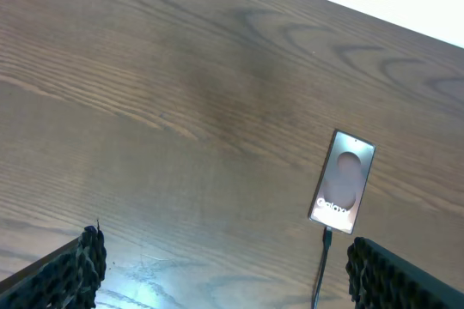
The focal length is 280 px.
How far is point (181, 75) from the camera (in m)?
0.477
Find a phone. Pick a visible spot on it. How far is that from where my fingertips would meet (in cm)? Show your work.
Where the fingertips would meet: pixel (228, 253), depth ≈ 9.5 cm
Phone: pixel (343, 180), depth ≈ 47.0 cm
Ahead = object depth - fingertip depth = 47.0 - 9.5 = 37.5 cm
Right of the fingertips ≈ 18.9 cm
Down from the fingertips ≈ 1.0 cm
Total distance = √(ahead² + right² + down²) = √(37.5² + 18.9² + 1.0²) = 42.0 cm
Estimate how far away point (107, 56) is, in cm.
46.6
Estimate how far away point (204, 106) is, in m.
0.471
